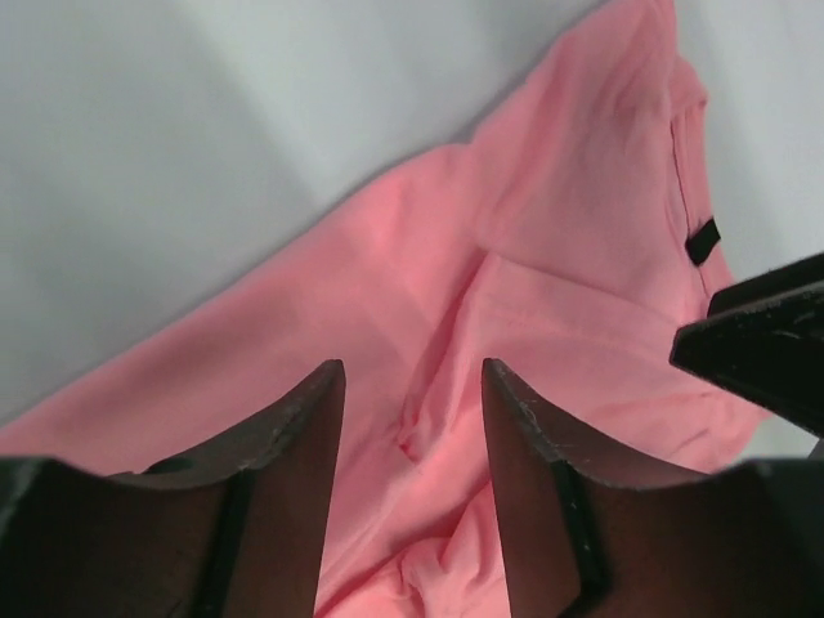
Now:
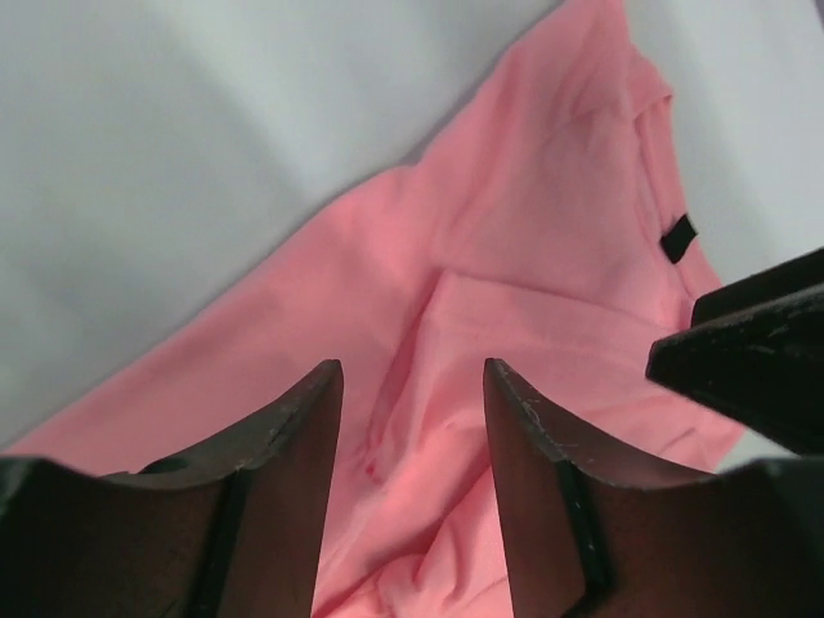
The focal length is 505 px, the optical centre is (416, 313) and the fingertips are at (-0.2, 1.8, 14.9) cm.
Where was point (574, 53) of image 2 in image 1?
[625, 44]
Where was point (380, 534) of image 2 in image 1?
[406, 515]
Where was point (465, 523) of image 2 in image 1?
[490, 507]
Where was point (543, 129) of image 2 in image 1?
[588, 119]
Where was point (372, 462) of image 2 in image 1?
[407, 440]
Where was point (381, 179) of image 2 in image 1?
[434, 155]
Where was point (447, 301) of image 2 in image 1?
[487, 283]
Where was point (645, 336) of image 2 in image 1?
[669, 333]
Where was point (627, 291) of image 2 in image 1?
[654, 289]
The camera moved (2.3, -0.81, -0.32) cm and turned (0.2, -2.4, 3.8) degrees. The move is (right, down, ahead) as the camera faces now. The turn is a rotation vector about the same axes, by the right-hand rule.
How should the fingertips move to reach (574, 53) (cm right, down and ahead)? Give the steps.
In image 1: (625, 44)
Lens distortion: small
Without the rotation = (625, 44) rotated by (-0.2, 2.4, -3.8) degrees = (631, 27)
Shift in x = 631 − 574 = 57 px
Pixels from centre = 631 − 416 = 215 px
Depth = (focal length × move right − pixels from centre × move ahead) / shift = (505 × 2.3 − 215 × (-0.32)) / 57 = (1161.5 − (-68.8)) / 57 = 1230.3 / 57 = 21.6 cm
Right of the camera ≈ 6.9 cm
Down from the camera ≈ -11.2 cm
From the fingertips = (right, down, depth) − fingertips = (6.9, -11.2, 21.6) − (-0.2, 1.8, 14.9) = (7.1, -13.0, 6.7) cm
Would the fingertips close on that exact spot? no
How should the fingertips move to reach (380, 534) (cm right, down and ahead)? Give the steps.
In image 1: (406, 515)
Lens distortion: small
Without the rotation = (406, 515) rotated by (-0.2, 2.4, -3.8) degrees = (441, 517)
Shift in x = 441 − 380 = 61 px
Pixels from centre = 441 − 416 = 25 px
Depth = (focal length × move right − pixels from centre × move ahead) / shift = (505 × 2.3 − 25 × (-0.32)) / 61 = (1161.5 − (-8)) / 61 = 1169.5 / 61 = 19.2 cm
Right of the camera = (x − centre x) × depth / focal length = (380 − 416) × 19.2 / 505 = -1.4 cm
Down from the camera = (y − centre y) × depth / focal length = (534 − 313) × 19.2 / 505 = 8.4 cm
From the fingertips = (right, down, depth) − fingertips = (-1.4, 8.4, 19.2) − (-0.2, 1.8, 14.9) = (-1.2, 6.6, 4.3) cm
Would the fingertips close on that exact spot? no
